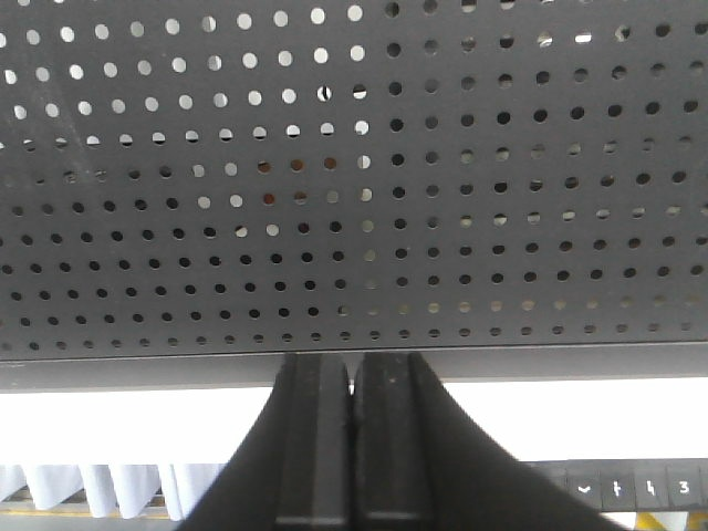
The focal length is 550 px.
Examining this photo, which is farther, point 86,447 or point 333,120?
point 86,447

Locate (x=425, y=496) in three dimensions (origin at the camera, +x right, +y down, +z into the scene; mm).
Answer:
(9, 32, 70)

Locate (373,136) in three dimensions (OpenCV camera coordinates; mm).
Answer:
(9, -51, 250)

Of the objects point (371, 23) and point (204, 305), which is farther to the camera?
point (204, 305)

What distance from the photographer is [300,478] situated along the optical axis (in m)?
0.073

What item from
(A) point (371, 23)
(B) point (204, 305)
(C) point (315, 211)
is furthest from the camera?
(B) point (204, 305)

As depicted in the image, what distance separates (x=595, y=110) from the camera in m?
0.242

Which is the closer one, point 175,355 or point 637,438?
point 637,438

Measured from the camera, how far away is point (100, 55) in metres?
0.244

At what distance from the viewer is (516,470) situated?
0.233ft

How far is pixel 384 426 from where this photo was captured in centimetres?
8.5

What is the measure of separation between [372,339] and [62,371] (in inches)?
7.04

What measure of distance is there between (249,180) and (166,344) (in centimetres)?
10.9

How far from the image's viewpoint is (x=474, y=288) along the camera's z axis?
0.279 metres

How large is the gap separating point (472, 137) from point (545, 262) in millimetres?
75

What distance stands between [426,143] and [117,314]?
187 millimetres

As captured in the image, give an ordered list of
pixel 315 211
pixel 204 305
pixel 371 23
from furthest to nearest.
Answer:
pixel 204 305, pixel 315 211, pixel 371 23

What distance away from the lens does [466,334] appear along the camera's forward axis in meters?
0.295

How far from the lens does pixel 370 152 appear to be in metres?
0.253

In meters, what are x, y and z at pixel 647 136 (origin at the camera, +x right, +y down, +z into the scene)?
(0.132, -0.050, 0.246)

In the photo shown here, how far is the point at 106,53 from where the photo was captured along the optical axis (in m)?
0.243

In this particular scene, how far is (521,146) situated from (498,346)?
11.0cm

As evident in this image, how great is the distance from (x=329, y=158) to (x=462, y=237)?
0.076 metres
